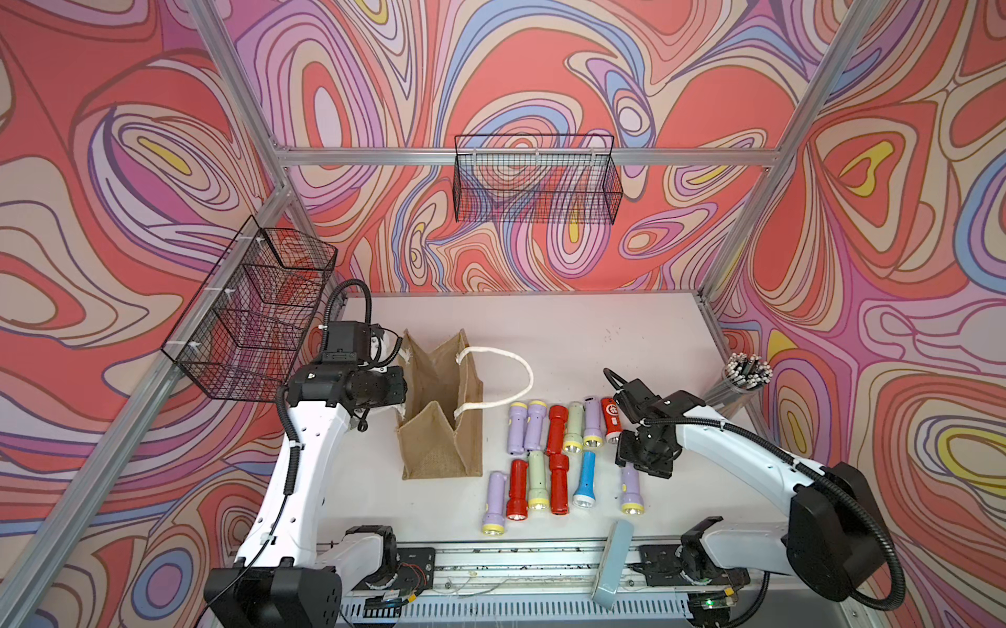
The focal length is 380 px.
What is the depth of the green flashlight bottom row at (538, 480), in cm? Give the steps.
Edges: (538, 450), (538, 509)
Physical size ≈ 12.2 cm
Apparent size = 509 - 450 = 59 px
Distance = focal length · physical size / apparent size = 380 · 12.2 / 59 = 78.6 cm
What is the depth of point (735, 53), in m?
0.773
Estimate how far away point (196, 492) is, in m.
0.690
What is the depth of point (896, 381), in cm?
65.4
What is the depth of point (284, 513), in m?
0.403
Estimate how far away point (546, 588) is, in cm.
73.4
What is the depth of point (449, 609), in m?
0.713
